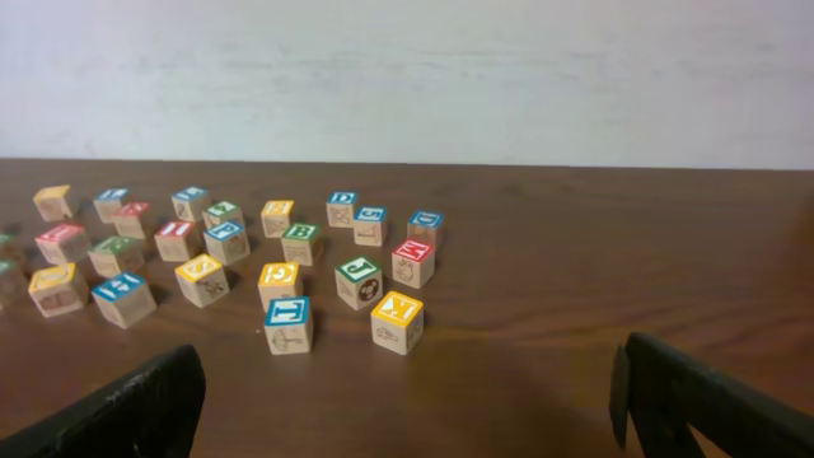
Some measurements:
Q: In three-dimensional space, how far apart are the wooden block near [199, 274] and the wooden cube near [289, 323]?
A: 0.11 m
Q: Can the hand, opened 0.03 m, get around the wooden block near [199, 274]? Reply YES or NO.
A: NO
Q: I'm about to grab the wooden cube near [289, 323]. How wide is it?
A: 0.03 m
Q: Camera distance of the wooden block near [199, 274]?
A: 0.35 m
